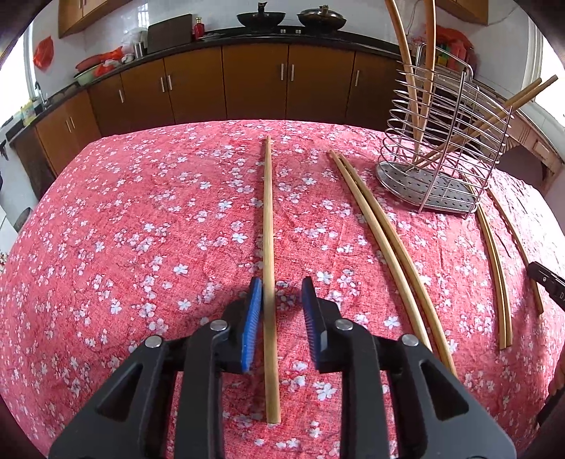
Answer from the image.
The chopstick at x=269, y=247 lies at roughly 14.3 cm from the camera.
The segment joining the chopstick at x=269, y=247 and the red tablecloth at x=141, y=230 has a length of 10.9 cm.
The distance between the lens and the red tablecloth at x=141, y=230 is 15.3 cm.
Along the camera's viewing axis, pixel x=432, y=334 is 10.5 cm out.
Ranking pixel x=125, y=173 and pixel x=176, y=141 by depth, the farther comes out as pixel x=176, y=141.
Seen from the camera, pixel x=169, y=246 lies at a depth of 14.4 cm.
The distance separating pixel x=176, y=141 and pixel x=125, y=173 is roughly 7.9 cm.
Pixel x=180, y=103 sits 111.4 cm from the camera.
